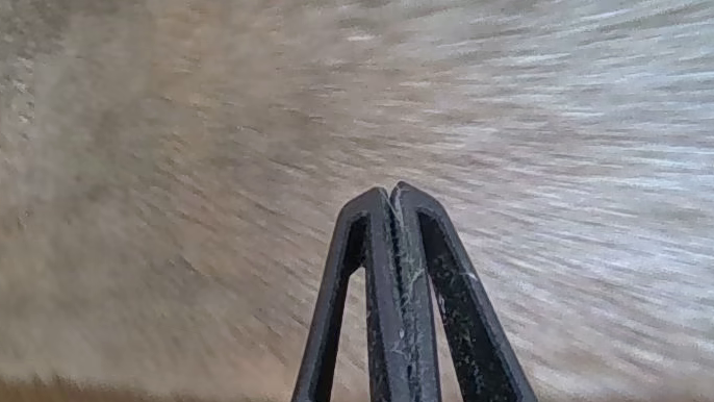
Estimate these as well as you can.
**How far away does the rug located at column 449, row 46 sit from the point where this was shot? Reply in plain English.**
Depth: 15.0 cm.

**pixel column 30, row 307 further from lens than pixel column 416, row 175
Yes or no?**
Yes.

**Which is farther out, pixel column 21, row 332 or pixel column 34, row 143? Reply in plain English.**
Pixel column 21, row 332 is the farther one.

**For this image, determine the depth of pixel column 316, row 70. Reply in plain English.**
Estimated at 16.7 cm.

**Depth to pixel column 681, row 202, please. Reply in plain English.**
Approximately 13.7 cm.

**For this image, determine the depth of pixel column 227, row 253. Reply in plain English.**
Looks like 19.7 cm.

